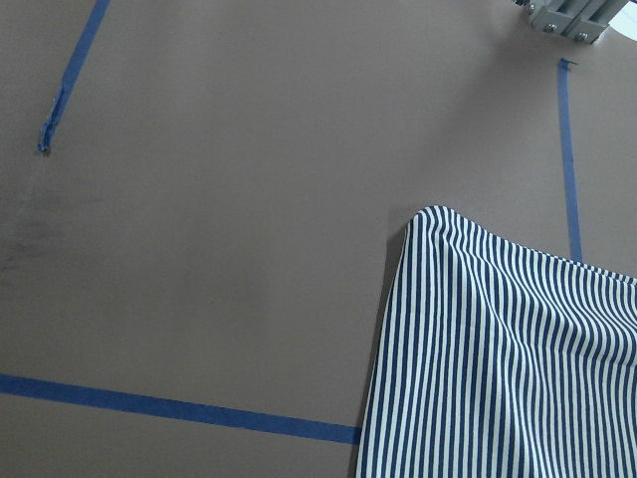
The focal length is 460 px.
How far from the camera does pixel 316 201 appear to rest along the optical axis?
33.4cm

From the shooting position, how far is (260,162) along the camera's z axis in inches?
13.27

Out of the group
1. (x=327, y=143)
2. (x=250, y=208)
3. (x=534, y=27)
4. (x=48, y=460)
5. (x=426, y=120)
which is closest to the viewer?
(x=48, y=460)

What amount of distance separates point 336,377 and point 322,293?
0.055 metres

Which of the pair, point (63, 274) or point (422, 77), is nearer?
point (63, 274)

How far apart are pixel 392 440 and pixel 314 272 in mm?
116

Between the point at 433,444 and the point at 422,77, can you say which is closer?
the point at 433,444

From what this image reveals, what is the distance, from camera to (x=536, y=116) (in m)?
0.401

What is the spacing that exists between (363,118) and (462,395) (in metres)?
0.217

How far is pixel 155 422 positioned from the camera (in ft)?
0.867

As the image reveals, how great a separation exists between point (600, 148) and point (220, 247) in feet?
1.097

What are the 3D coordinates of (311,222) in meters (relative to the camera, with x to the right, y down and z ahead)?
(-0.006, -0.014, 0.327)

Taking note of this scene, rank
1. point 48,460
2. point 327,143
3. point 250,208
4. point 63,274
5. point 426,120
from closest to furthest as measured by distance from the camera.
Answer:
point 48,460
point 63,274
point 250,208
point 327,143
point 426,120

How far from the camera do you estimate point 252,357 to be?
0.941 ft

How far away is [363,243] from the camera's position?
33.0cm

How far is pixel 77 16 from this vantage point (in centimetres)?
35.5

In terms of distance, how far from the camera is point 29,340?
26.8cm

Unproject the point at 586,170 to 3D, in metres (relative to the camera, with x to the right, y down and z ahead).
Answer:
(0.225, -0.060, 0.389)

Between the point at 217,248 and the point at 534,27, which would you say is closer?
the point at 217,248

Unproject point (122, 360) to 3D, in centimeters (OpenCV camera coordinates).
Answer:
(-11.6, 7.0, 27.3)

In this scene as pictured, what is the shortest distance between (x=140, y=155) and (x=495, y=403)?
290 mm

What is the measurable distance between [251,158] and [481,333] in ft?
0.662

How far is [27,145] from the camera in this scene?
31.1cm
